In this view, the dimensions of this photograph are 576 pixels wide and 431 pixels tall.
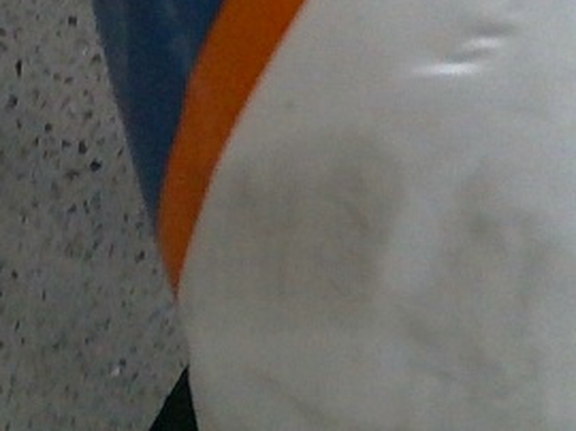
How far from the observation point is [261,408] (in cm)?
6.2

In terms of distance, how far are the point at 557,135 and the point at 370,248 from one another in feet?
0.045

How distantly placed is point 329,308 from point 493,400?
1.2 centimetres

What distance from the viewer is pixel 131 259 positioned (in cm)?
17.9

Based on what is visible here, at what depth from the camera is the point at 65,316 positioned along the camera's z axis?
0.550 ft

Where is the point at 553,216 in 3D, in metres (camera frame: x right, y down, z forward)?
(0.016, 0.000, 0.054)

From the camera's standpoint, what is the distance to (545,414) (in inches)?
2.23

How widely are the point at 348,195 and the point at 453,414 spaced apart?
0.015 metres

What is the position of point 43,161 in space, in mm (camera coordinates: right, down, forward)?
(-45, -10, 153)

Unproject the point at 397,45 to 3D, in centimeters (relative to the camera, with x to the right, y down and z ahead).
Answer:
(0.7, -1.1, 5.3)

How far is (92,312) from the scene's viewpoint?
174mm

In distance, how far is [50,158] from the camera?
15.4cm

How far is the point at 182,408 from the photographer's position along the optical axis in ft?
0.253

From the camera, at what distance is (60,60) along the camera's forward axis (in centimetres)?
15.0

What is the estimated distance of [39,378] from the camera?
167mm
